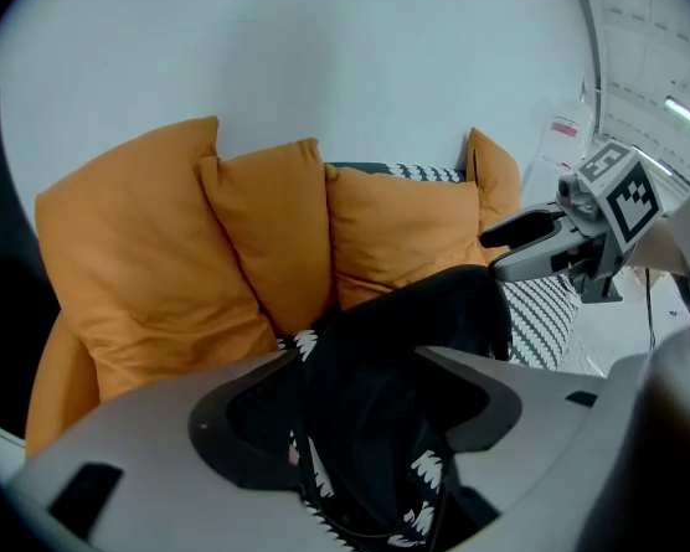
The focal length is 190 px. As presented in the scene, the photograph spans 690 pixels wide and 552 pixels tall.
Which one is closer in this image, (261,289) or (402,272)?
(261,289)

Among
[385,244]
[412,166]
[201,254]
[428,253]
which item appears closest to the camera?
[201,254]

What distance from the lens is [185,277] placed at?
218 millimetres

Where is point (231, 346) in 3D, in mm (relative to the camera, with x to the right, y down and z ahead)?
(-179, 113, 267)

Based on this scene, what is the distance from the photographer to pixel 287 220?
0.871 ft

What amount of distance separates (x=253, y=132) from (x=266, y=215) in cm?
20.3

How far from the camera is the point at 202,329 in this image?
243 mm

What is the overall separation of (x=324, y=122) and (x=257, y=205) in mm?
254

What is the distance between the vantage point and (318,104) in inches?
11.55

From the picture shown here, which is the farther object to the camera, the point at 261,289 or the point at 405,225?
the point at 405,225

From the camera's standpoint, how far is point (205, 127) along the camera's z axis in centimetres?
20.3

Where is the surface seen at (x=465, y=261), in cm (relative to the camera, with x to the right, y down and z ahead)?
(33.7, -3.7, 46.1)

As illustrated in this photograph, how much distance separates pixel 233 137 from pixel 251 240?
224mm

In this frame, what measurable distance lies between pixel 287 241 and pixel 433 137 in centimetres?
53.5

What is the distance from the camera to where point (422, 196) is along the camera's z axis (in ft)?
1.179

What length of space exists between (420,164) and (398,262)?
36.3cm

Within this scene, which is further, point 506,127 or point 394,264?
point 506,127

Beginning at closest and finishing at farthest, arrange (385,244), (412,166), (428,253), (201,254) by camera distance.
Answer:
(201,254)
(385,244)
(428,253)
(412,166)

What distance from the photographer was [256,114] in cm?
26.4

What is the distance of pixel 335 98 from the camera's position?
0.295 m

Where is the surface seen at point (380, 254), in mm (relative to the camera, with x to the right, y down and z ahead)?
(66, -39, 341)

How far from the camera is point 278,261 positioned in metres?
0.285

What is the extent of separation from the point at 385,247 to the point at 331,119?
30.2cm
